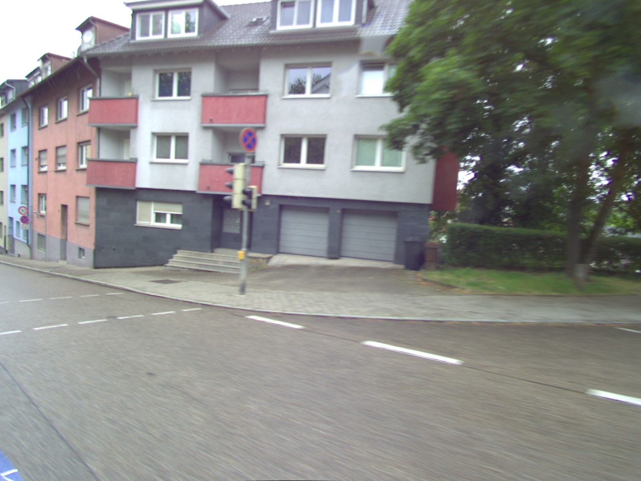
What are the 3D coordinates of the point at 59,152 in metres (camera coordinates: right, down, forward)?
(-15.62, -5.12, 22.88)

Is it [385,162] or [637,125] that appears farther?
[385,162]

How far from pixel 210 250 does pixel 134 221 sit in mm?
4063

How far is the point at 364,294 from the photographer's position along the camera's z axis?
399 inches

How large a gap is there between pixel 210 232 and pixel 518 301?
11.9m

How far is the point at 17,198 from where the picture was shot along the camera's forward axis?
2940 centimetres

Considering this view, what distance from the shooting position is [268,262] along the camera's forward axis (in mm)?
15587

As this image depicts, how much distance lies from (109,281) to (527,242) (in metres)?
14.3

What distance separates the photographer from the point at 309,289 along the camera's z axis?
11052 mm

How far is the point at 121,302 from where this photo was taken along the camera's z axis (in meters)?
9.60

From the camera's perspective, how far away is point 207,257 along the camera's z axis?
16.7 meters

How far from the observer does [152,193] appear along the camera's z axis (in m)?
17.4

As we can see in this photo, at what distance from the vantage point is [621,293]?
35.0 ft

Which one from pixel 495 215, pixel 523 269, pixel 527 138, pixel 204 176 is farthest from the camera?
pixel 495 215

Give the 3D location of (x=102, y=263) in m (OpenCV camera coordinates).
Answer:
(-10.34, 1.06, 18.34)

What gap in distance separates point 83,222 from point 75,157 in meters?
3.50

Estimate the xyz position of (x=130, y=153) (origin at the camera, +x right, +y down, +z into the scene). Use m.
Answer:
(-8.53, -3.79, 17.38)

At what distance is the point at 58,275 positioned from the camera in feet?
53.9

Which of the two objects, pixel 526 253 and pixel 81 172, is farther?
pixel 81 172

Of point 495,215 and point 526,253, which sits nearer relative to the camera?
point 526,253

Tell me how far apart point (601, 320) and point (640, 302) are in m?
2.47

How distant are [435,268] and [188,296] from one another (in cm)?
796

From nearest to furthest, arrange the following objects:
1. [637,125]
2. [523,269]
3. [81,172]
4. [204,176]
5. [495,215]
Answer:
[637,125] → [523,269] → [204,176] → [81,172] → [495,215]
